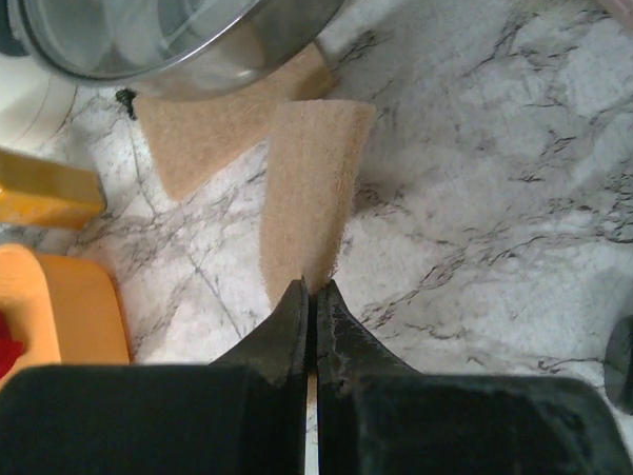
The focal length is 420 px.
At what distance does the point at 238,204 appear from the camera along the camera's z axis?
289 mm

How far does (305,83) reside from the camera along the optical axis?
267 mm

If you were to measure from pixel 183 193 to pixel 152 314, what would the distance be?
0.314ft

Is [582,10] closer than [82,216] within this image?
Yes

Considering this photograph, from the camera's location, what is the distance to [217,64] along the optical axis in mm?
216

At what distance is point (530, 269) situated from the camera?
20.7 cm

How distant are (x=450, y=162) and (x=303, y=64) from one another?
11.5 cm

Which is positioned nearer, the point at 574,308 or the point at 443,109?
the point at 574,308

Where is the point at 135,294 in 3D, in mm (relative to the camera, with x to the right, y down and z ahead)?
(-142, 45, 324)

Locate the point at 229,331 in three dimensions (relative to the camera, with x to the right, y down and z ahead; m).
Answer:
(-0.060, 0.064, 0.283)

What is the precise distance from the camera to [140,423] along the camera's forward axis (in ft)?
0.10

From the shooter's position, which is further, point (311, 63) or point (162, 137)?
point (162, 137)

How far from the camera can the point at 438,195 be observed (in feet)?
0.75

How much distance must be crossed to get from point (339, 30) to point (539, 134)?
0.14 meters

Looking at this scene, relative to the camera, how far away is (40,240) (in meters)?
0.38

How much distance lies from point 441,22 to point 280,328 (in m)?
0.22

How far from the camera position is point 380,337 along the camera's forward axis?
0.780 feet
